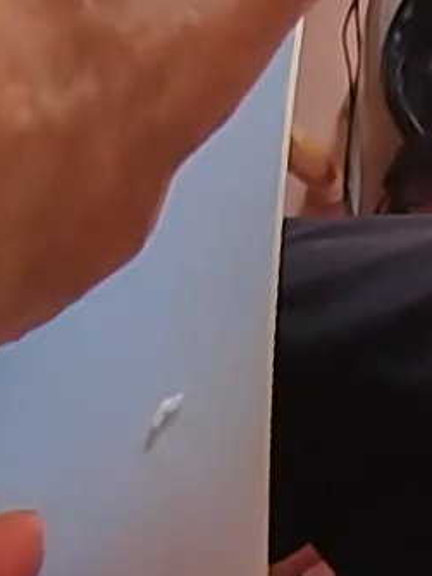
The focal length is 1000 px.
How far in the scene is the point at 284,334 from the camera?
0.434 metres

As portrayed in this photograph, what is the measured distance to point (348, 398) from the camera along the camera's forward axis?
0.428 meters

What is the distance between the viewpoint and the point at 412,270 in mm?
444

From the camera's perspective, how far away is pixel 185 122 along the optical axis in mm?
204

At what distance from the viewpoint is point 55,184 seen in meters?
0.203

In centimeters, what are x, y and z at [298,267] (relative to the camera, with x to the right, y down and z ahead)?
(3.7, -0.9, 45.1)

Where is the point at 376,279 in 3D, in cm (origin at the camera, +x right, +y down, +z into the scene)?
(7.1, -0.4, 44.5)

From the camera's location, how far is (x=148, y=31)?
7.81 inches

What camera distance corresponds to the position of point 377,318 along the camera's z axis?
1.419 feet

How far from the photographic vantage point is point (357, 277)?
1.465 ft

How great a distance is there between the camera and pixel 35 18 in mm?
205
